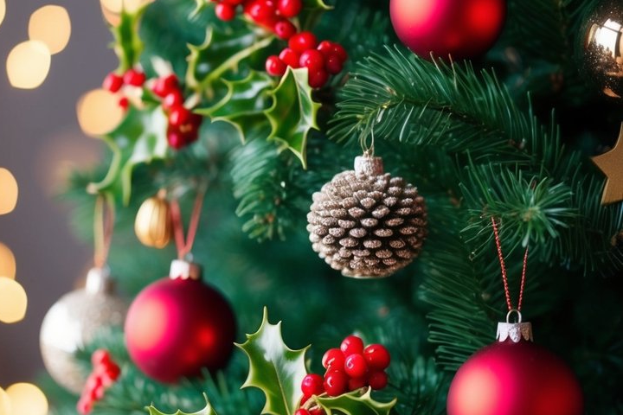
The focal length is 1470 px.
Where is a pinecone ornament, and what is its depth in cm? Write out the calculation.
Pixel: (368, 220)
Opposite edges: (306, 216), (426, 224)
Size in pixels = √((426 − 306)² + (224 − 216)²) = 120 px
Actual size ≈ 5.9 cm
Distance = focal length × actual size / size in pixels = 1470 × 5.9 / 120 = 72.3 cm
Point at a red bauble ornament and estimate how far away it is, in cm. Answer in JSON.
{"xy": [515, 404], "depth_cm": 67.1}
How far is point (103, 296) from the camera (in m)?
0.97
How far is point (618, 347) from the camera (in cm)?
82.7
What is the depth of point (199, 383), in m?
0.85
